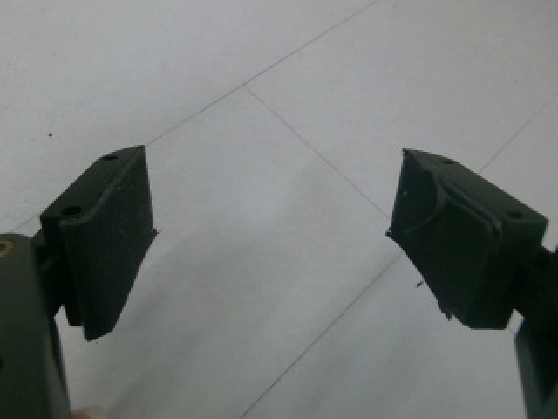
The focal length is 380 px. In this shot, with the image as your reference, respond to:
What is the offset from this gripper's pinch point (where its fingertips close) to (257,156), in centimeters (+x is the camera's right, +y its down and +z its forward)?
(-0.4, -1.6, 3.8)

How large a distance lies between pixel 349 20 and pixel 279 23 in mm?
35

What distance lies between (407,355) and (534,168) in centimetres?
9.8

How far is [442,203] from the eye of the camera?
2.99 inches

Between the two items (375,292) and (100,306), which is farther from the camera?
(375,292)

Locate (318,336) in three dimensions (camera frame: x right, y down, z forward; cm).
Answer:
(1.2, 4.0, 12.0)

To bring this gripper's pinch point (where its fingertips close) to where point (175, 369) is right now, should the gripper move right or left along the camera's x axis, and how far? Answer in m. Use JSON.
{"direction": "left", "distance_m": 0.026}

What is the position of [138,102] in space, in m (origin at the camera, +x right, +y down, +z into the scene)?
(-0.057, -0.044, 0.150)

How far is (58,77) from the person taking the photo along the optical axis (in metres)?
0.15

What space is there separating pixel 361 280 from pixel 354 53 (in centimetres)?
10.7

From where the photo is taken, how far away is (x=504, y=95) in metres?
0.18

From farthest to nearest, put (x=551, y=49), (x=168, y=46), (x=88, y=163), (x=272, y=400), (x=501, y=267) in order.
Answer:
(x=551, y=49) > (x=168, y=46) > (x=88, y=163) > (x=272, y=400) > (x=501, y=267)

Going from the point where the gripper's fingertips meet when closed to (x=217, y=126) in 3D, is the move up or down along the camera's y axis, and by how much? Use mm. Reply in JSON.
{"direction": "up", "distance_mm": 28}

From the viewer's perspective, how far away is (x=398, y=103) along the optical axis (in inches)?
6.61

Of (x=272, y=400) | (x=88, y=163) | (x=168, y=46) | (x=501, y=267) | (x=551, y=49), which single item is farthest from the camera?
(x=551, y=49)

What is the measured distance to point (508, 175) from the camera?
0.16 metres

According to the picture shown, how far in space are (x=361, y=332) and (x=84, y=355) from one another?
0.279 feet

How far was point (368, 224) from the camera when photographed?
0.14m

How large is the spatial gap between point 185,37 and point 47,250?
5.10 inches

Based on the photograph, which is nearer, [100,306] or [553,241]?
[100,306]

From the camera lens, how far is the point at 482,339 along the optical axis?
127 millimetres

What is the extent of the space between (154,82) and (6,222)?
0.256 ft

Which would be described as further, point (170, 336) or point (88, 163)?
point (88, 163)

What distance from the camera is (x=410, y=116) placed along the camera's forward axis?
16.5 centimetres

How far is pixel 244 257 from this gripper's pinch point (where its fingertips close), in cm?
3.0

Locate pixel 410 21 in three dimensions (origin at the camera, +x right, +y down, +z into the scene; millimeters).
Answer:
(64, -92, 191)

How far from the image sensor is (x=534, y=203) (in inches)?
6.09
